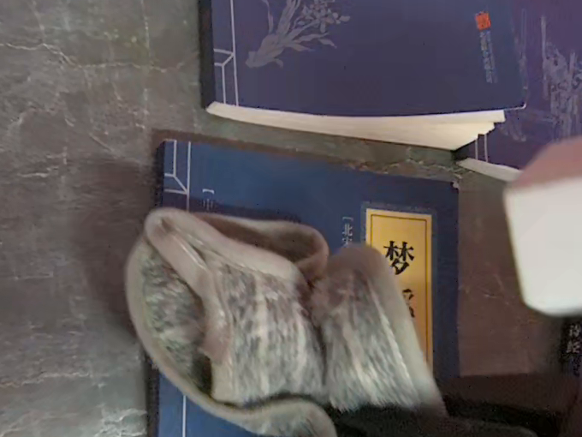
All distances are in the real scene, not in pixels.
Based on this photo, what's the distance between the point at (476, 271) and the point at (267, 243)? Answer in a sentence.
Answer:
A straight line from the point at (476, 271) to the point at (267, 243) would be 11.8 centimetres long.
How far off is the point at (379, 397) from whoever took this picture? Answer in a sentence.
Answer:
The point at (379, 397) sits 18.5 centimetres from the camera.
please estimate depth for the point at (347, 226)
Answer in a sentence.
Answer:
The image puts the point at (347, 226) at a depth of 24.9 centimetres.
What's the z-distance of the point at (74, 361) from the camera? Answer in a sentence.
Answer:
Seen from the camera, the point at (74, 361) lies at a depth of 18.5 centimetres.
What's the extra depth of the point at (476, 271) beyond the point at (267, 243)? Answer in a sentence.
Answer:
The extra depth of the point at (476, 271) over the point at (267, 243) is 7.2 centimetres.
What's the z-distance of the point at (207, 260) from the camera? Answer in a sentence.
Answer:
From the lens, the point at (207, 260) is about 18.6 centimetres away.
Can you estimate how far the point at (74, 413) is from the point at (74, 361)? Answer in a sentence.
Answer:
Between the point at (74, 361) and the point at (74, 413), the distance is 1.7 centimetres.
